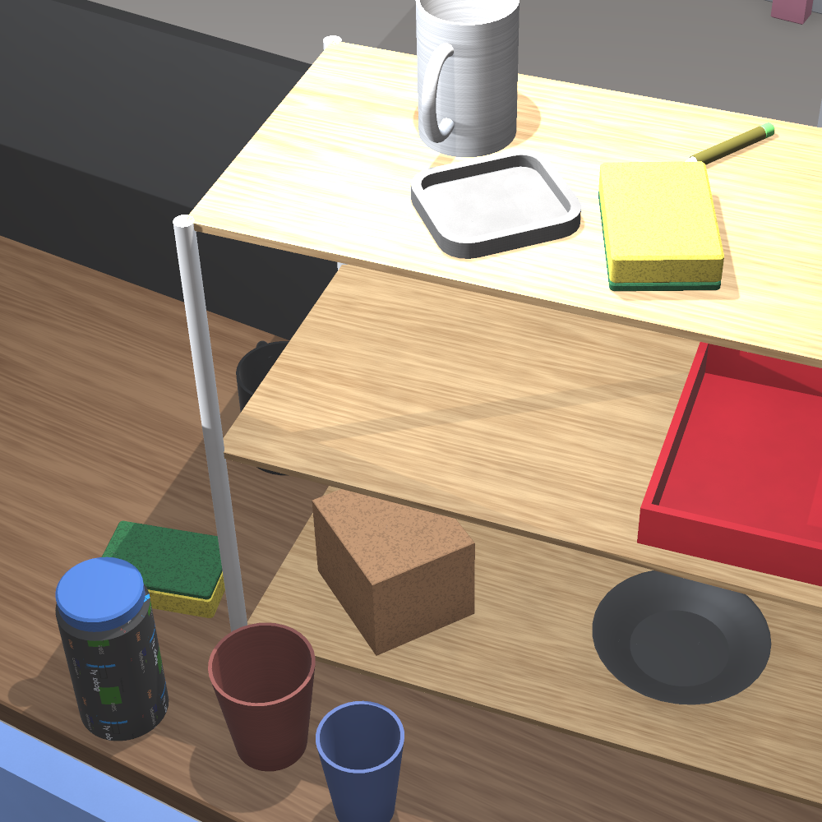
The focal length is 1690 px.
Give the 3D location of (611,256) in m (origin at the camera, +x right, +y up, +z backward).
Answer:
(0.127, 0.099, -1.078)

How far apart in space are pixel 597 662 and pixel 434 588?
150mm

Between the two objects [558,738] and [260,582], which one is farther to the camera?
[260,582]

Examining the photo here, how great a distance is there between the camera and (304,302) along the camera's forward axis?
2088 millimetres

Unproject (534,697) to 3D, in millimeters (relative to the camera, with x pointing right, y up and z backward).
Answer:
(102, -235, -1391)

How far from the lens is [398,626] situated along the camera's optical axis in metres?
1.417

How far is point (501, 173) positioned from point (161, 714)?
52.8 centimetres

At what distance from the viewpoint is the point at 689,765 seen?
1.338 metres

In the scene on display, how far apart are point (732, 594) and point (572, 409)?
0.245 m

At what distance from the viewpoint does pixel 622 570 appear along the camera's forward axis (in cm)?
149.3

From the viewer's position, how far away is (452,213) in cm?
115.5

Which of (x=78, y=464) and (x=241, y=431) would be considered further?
(x=78, y=464)

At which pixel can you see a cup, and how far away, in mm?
[362,748], 1312 mm

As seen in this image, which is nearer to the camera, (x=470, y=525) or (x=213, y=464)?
(x=213, y=464)

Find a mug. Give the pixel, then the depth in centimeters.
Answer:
(467, 75), 116.6 centimeters

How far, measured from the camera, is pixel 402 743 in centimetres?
125.6

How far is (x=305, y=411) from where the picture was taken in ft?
4.383

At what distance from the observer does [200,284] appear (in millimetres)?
1192

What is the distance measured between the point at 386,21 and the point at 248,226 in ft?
9.078
